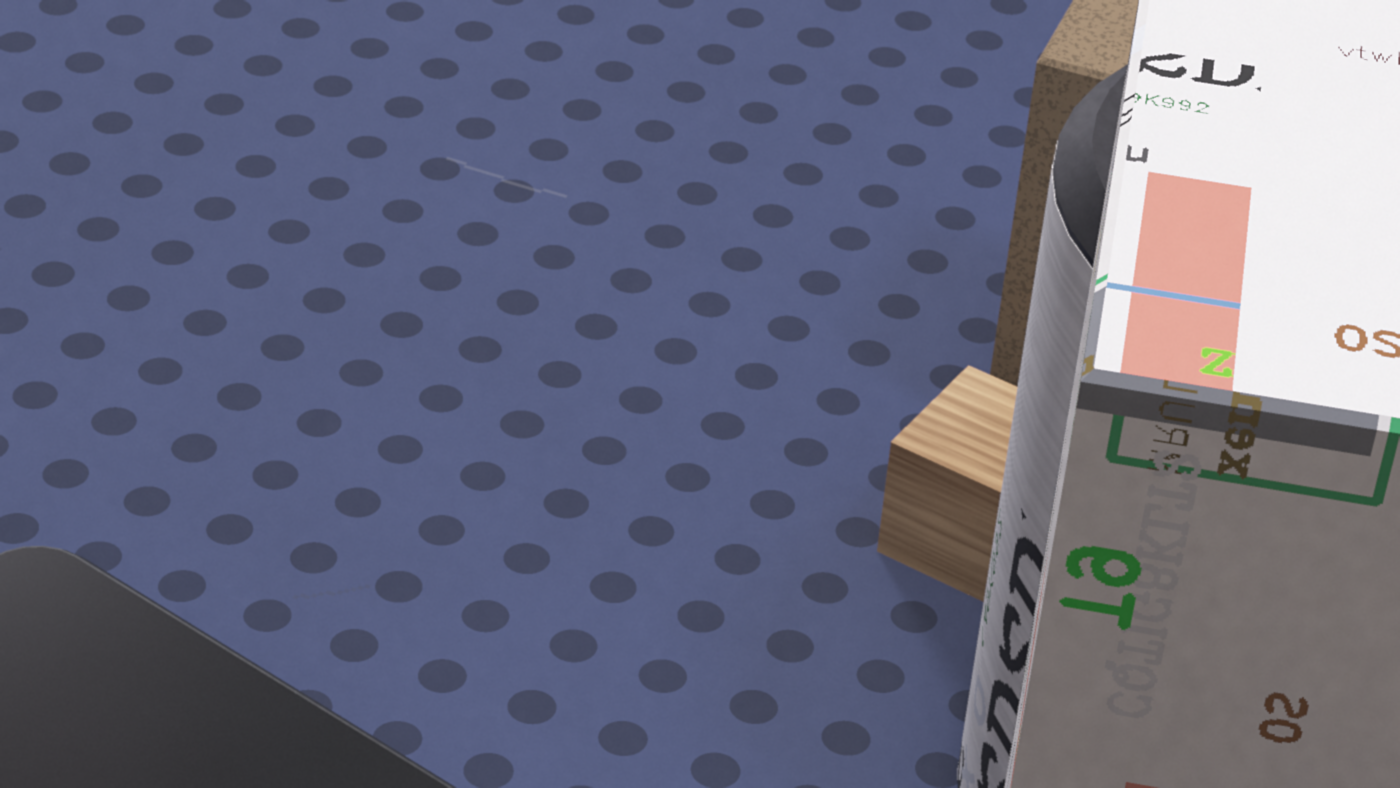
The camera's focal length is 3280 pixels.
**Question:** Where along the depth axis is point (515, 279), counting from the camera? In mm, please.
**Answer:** about 538 mm

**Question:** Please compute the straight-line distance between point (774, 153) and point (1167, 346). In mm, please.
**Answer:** about 335 mm

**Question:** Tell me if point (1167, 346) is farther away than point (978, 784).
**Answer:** nope

